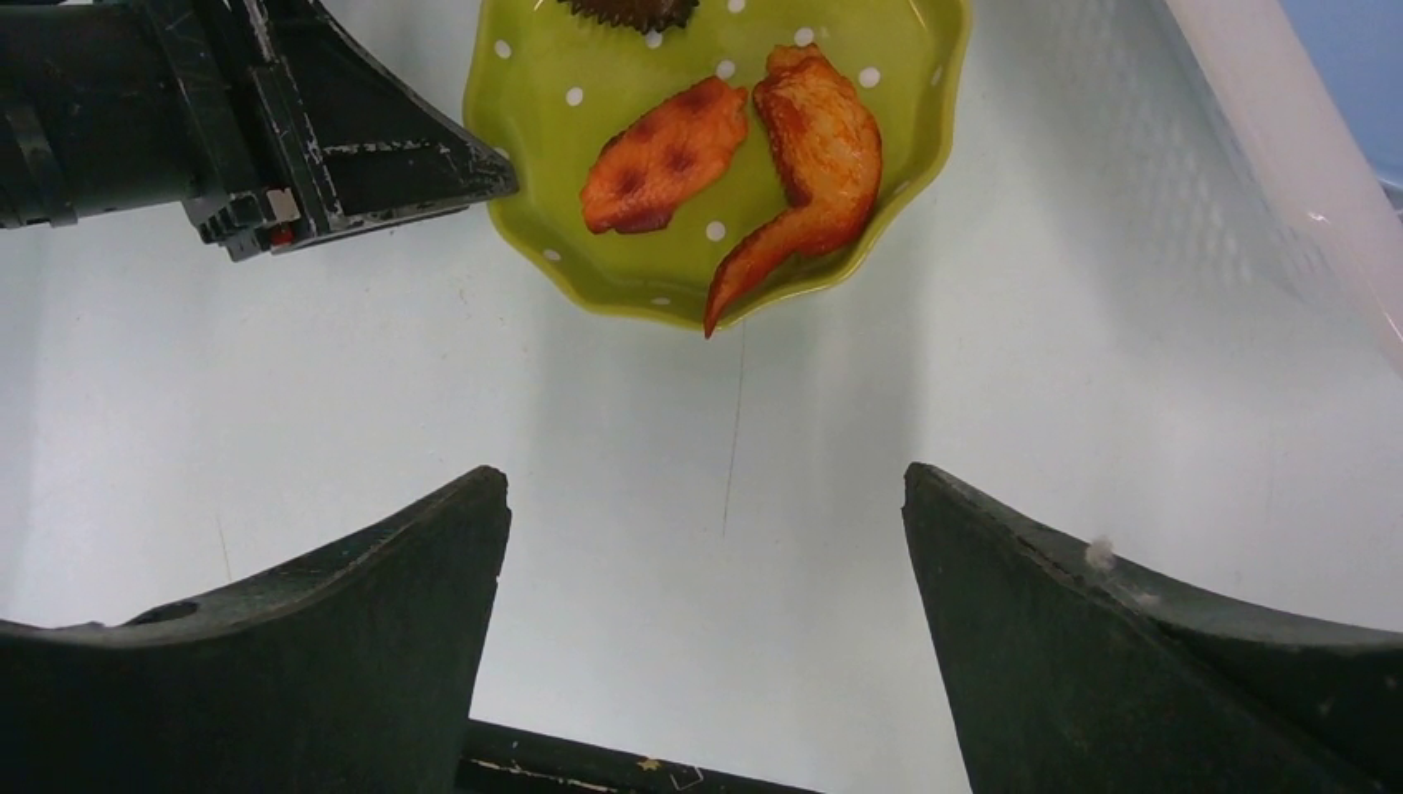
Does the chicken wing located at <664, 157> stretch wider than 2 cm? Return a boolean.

True

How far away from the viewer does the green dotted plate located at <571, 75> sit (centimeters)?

29.3

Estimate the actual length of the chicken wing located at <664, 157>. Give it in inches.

3.0

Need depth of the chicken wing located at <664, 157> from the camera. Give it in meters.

0.261

